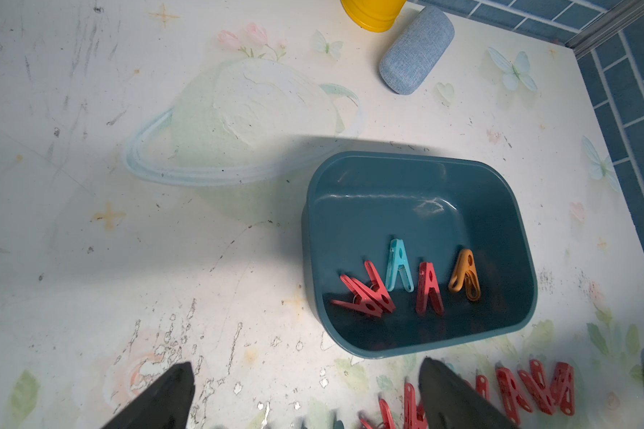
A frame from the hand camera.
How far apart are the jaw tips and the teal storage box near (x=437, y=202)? It's 0.291 metres.
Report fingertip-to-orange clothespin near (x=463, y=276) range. Roughly 0.269 metres.
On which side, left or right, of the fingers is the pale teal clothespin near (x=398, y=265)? Right for the pale teal clothespin near (x=398, y=265).
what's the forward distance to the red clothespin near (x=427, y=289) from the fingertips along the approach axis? Approx. 0.151 metres.
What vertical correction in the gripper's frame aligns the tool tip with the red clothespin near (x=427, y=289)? The up/down offset of the red clothespin near (x=427, y=289) from the tool axis, in the tool frame, is 0.095 metres down.
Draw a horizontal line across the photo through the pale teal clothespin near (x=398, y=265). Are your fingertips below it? Yes.
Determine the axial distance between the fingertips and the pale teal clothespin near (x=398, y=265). 0.169 metres along the approach axis.
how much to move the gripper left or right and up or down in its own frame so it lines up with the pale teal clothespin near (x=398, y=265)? Shift 0.107 metres to the right and 0.076 metres down.
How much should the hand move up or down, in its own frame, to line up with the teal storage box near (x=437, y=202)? The TCP, moving up or down in the tool frame to center on the teal storage box near (x=437, y=202), needs to go 0.029 metres down.
